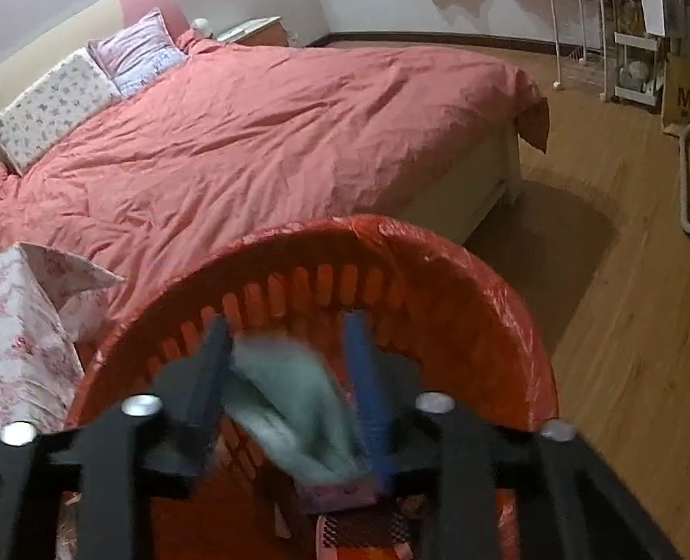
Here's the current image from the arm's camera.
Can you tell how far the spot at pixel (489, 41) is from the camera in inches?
roughly 81.7 in

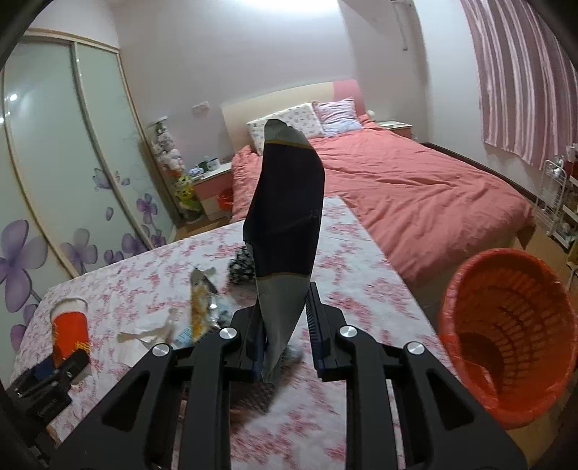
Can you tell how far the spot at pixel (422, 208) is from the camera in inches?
roughly 30.0 in

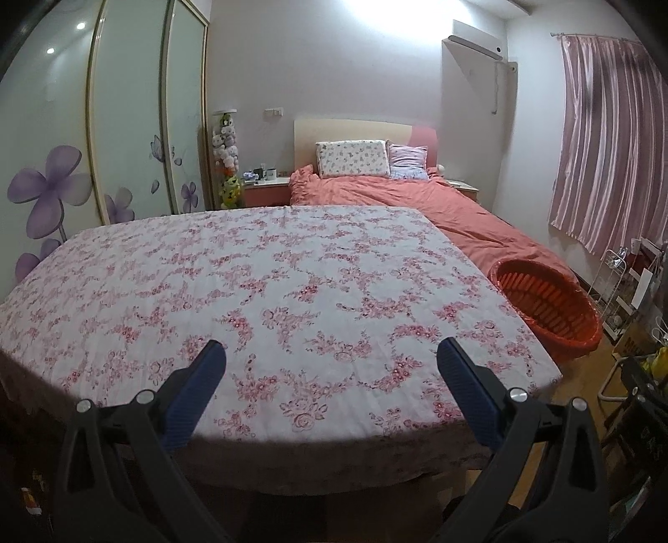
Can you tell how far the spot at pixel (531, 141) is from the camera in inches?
roughly 79.7 in

